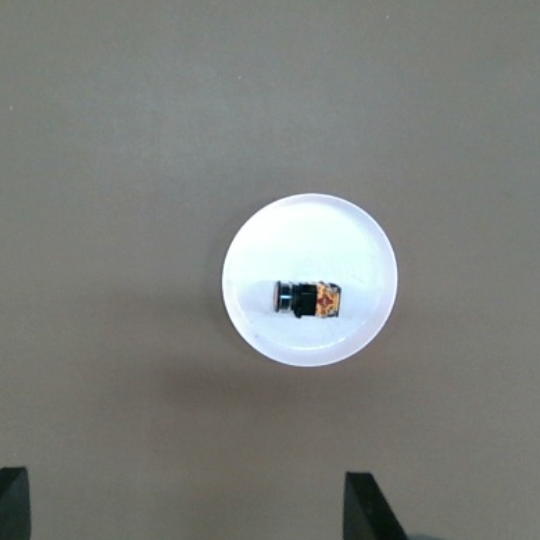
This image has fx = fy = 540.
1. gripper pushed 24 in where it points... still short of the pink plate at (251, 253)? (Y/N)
N.
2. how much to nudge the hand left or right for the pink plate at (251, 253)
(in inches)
right by 1.6
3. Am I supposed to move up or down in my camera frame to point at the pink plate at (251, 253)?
up
